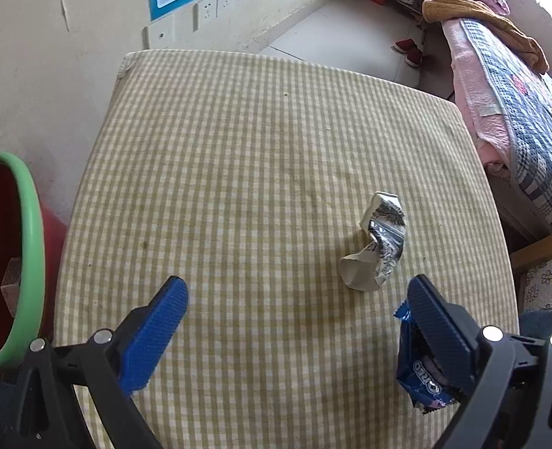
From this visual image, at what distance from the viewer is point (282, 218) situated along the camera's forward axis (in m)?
0.251

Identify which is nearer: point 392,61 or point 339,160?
point 339,160

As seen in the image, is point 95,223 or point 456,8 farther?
point 456,8

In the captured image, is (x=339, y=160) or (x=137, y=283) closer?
(x=137, y=283)

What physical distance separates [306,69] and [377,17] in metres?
1.749

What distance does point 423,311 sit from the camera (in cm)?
9.1

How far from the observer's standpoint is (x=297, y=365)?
0.673ft

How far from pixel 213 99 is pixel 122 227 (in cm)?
17.7

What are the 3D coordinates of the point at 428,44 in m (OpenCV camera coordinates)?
(0.887, -1.047, 1.154)

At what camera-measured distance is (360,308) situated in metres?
0.231

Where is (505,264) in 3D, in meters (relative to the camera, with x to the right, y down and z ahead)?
(0.314, 0.065, 0.275)

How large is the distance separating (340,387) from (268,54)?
118.0 centimetres

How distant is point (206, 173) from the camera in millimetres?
254

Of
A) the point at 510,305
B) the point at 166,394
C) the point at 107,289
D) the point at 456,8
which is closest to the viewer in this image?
the point at 166,394

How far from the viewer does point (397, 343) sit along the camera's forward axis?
0.726 feet

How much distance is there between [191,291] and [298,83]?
0.282 metres

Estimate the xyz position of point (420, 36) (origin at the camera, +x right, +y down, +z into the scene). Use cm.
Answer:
(104.5, -136.6, 144.0)

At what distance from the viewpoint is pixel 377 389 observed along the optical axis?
0.204 meters

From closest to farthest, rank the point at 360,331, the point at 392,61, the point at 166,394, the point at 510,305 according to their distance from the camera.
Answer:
1. the point at 166,394
2. the point at 360,331
3. the point at 510,305
4. the point at 392,61

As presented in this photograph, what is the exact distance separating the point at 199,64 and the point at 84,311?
1.046 feet

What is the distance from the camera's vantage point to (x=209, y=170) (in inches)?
10.08

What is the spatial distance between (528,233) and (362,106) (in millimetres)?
537

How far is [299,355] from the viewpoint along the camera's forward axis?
209 mm
